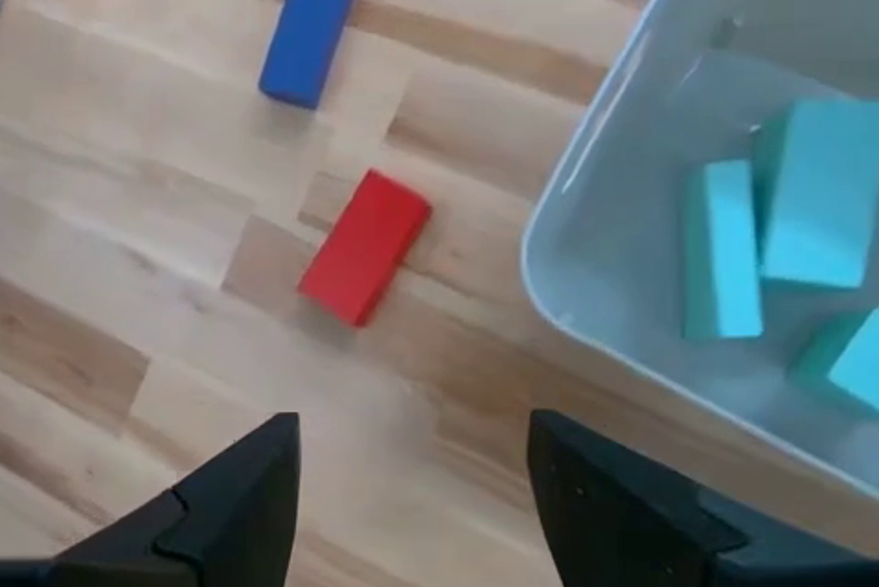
- The white bin at (593, 313) sits toward which compass direction, east or west, if this photo was taken with the camera level and looking south?
- West
- If this image were displayed normally, would the part of the white bin at (593, 313) show up on the right or left half?
- Right
